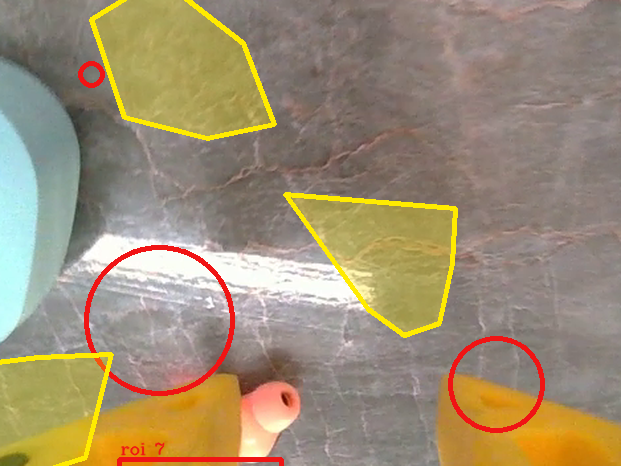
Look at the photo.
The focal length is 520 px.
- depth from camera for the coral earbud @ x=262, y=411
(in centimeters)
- around 12.9 cm
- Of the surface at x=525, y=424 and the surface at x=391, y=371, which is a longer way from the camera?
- the surface at x=391, y=371
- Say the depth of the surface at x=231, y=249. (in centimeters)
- around 12.2 cm
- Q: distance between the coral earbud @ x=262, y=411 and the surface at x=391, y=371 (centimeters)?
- around 3.4 cm
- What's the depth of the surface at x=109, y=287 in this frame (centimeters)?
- around 12.7 cm
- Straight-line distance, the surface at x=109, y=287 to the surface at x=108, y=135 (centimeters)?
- around 3.8 cm
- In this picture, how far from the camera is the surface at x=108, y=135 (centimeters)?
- around 11.2 cm
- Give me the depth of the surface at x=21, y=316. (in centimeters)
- around 10.4 cm
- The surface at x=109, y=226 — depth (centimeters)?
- around 12.1 cm
